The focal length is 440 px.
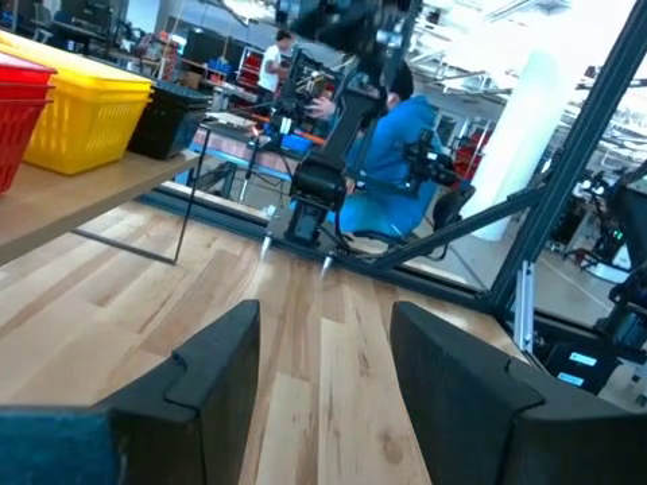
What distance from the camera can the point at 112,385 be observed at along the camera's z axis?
12.75 inches

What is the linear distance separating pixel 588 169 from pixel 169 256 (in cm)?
68.6

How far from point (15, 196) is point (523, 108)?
3.909 meters

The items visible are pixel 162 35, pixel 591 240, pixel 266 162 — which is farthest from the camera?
pixel 591 240

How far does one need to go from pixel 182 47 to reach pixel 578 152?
3296 mm

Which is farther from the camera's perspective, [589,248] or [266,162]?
[589,248]

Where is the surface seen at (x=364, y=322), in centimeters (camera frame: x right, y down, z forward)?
(5.4, 10.7, 58.6)

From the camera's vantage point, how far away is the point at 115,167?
343 millimetres

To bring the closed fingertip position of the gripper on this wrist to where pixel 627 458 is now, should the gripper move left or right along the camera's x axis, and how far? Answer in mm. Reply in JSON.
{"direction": "right", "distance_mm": 27}

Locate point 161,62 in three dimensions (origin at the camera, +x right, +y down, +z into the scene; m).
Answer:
(-1.269, -1.403, 3.323)

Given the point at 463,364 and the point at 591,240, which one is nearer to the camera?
the point at 463,364

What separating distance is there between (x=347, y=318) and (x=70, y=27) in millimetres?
2857

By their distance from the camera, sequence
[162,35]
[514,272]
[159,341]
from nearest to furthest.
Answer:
1. [159,341]
2. [514,272]
3. [162,35]

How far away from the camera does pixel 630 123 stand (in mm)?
3745

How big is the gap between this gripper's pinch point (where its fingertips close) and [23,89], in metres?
0.196

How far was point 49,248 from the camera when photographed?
0.475 meters

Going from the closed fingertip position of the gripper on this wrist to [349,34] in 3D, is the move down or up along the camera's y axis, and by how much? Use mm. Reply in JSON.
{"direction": "up", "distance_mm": 289}

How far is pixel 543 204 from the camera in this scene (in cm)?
72.5

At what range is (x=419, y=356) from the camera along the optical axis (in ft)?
0.291

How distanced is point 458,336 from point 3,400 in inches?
12.60

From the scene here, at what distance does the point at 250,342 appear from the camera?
8.4 centimetres

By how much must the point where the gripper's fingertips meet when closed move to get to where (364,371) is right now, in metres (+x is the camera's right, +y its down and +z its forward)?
(0.041, 0.119, 0.363)

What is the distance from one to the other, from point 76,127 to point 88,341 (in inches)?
7.37

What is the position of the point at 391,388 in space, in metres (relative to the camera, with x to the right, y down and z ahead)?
(0.070, 0.153, 0.461)

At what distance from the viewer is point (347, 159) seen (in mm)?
707

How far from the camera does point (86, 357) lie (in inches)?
13.42
